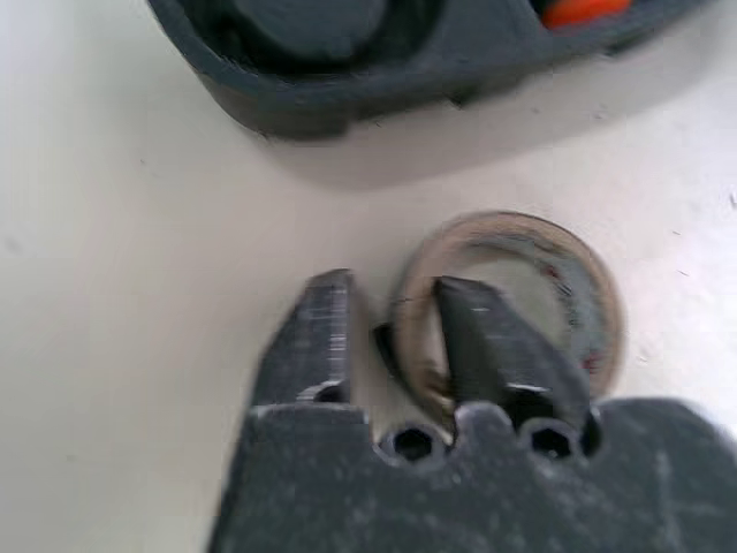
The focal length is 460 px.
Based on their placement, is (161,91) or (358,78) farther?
(161,91)

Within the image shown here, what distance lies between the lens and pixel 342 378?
65mm

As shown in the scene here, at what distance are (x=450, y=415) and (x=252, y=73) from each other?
0.273 feet

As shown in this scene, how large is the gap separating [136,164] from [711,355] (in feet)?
0.50

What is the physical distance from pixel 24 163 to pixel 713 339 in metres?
0.17

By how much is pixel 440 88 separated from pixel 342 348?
0.196ft

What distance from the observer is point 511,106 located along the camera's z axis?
0.385 ft

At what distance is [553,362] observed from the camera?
0.227 feet

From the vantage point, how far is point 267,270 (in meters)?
0.11

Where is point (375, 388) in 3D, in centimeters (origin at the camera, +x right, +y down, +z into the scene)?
(0.3, 2.6, 10.4)

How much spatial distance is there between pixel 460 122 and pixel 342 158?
0.03 metres

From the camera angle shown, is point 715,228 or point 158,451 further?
point 715,228

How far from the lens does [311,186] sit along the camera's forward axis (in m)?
0.11

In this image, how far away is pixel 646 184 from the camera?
4.76 inches

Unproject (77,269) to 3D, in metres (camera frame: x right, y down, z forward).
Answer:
(-0.065, -0.001, 0.103)

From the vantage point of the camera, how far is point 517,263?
110 mm

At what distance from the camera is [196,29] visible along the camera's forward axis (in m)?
0.09

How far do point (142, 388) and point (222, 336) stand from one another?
21 mm

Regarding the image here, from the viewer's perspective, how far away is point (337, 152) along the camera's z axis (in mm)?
111

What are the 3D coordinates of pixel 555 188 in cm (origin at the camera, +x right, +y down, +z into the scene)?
(4.9, -2.2, 11.7)
